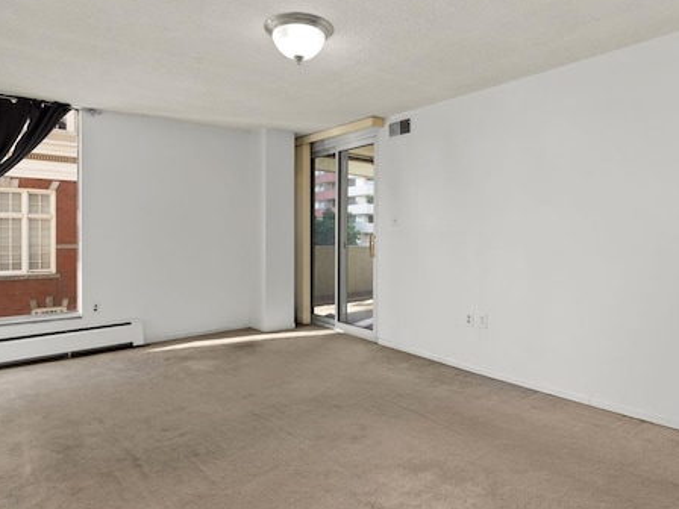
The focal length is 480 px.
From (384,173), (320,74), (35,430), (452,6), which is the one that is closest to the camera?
(452,6)

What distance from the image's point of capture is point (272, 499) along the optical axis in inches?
88.7

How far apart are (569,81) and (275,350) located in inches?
143

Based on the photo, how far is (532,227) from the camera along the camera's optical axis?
372 centimetres

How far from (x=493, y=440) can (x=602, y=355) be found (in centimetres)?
112

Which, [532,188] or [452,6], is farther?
[532,188]

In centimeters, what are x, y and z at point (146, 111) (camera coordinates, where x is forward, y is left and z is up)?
(499, 198, 148)

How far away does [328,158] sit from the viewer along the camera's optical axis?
20.3ft

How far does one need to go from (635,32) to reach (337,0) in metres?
1.87

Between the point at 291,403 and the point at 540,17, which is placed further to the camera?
the point at 291,403

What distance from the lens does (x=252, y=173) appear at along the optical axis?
6111 mm

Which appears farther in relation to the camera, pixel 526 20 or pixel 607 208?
pixel 607 208

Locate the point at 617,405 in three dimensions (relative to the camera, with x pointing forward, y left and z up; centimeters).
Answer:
(324, -190, -102)

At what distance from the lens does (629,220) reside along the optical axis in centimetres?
313

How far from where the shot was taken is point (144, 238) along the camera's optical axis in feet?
17.5

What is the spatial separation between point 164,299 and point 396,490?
12.9 feet

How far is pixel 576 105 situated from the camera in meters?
3.40

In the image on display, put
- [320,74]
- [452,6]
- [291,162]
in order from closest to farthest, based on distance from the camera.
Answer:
[452,6] < [320,74] < [291,162]

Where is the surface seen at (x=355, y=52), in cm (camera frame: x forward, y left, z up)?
(320, -11, 137)

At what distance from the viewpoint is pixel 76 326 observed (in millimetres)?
4932

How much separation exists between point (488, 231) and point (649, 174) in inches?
51.5

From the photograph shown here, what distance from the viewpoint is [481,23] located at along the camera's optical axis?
274cm

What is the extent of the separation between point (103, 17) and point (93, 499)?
8.23 feet
